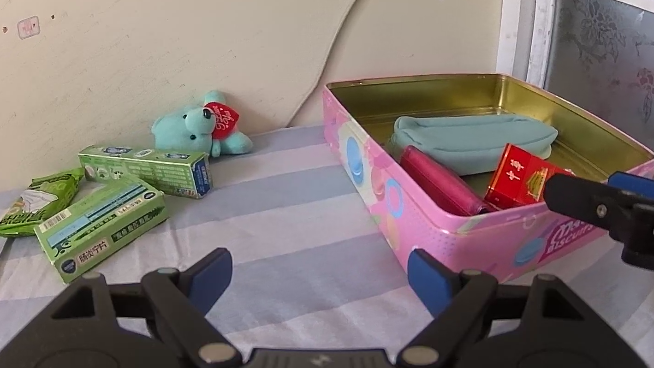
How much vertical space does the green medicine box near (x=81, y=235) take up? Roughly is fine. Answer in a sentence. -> Its top is 3 cm up.
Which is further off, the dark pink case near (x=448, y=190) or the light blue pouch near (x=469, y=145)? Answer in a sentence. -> The light blue pouch is further.
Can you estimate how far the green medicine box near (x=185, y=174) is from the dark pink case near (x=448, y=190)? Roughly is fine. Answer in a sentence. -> It comes to 24 cm.
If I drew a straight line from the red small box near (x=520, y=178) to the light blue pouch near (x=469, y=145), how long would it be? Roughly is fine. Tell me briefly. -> Straight line: 8 cm.
